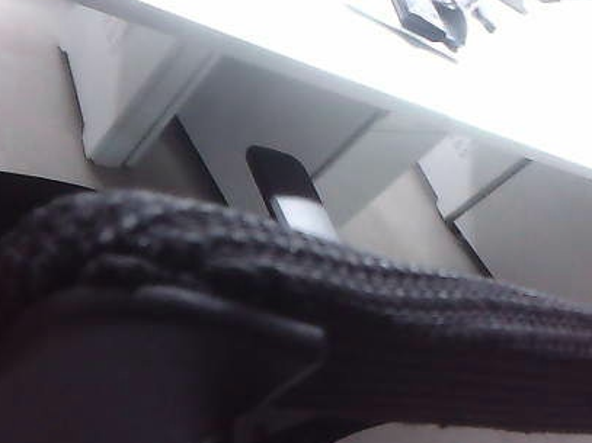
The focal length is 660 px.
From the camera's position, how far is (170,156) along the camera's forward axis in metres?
1.892

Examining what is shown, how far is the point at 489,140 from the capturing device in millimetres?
1021

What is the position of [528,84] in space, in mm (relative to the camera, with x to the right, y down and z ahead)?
(477, -281, 1338)

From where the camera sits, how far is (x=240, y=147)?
5.965 ft

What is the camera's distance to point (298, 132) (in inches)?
66.35

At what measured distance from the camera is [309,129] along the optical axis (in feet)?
5.458

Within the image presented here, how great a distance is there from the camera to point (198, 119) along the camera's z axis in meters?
1.918

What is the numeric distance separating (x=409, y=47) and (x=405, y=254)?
164.1 cm

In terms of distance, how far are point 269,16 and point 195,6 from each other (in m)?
0.123

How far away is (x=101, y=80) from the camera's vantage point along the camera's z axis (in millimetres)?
1675

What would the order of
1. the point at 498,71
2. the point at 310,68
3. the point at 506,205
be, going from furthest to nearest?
the point at 506,205
the point at 498,71
the point at 310,68

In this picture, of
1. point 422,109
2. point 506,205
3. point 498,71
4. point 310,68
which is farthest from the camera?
point 506,205

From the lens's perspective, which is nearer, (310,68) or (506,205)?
(310,68)

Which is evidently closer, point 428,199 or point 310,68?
point 310,68

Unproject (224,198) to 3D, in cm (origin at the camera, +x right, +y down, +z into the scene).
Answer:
(-20.7, -6.8, 191.4)

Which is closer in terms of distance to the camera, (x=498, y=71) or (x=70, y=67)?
(x=498, y=71)

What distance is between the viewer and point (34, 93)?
5.562 feet

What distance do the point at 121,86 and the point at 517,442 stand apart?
6.287 feet

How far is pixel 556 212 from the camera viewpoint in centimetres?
273.2

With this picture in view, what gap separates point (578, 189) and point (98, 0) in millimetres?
2492

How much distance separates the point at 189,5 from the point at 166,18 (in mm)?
43

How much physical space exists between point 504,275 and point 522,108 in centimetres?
180.0

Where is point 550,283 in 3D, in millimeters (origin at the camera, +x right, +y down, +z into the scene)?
(1058, 259, 2756)
